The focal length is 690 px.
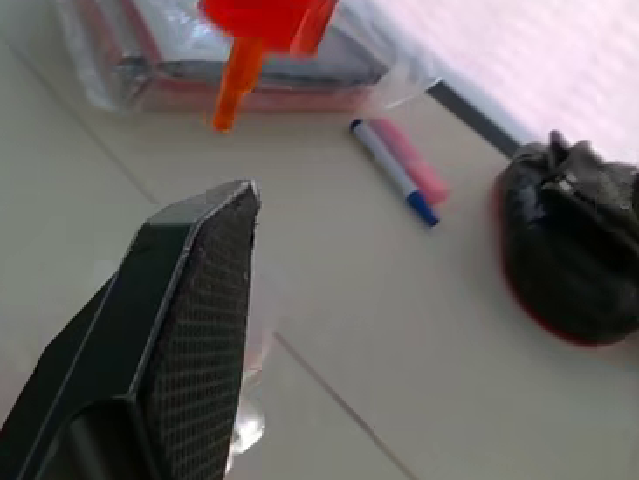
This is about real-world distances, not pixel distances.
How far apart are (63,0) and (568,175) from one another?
0.392 m

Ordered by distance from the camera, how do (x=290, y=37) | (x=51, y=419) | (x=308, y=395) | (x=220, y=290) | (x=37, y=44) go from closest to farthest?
1. (x=51, y=419)
2. (x=220, y=290)
3. (x=290, y=37)
4. (x=308, y=395)
5. (x=37, y=44)

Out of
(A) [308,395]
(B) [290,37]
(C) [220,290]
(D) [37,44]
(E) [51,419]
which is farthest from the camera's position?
(D) [37,44]

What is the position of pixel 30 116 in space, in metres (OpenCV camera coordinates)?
(-0.173, -0.075, 0.417)

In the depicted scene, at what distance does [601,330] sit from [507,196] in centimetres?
13.2

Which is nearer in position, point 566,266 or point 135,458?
point 135,458

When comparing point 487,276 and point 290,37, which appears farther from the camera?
point 487,276

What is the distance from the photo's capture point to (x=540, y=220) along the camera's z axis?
0.507 m

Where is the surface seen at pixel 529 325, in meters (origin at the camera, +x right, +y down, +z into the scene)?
(0.155, 0.062, 0.503)

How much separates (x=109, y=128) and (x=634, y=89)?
0.538 metres

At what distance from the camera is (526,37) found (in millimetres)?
752

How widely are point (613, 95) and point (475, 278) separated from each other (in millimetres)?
337

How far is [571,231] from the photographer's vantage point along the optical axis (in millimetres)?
502

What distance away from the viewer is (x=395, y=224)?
0.525m

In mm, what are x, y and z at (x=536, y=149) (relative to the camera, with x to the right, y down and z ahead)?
(191, -80, 587)

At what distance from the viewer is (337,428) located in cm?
37.1

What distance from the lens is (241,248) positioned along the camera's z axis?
9.7cm

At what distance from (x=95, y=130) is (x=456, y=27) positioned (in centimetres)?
51.1

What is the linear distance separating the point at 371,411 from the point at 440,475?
5.0 centimetres

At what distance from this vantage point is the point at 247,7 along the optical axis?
0.660 feet

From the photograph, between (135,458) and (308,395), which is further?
(308,395)

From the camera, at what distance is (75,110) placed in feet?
1.440

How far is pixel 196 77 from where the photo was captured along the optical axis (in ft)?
1.514
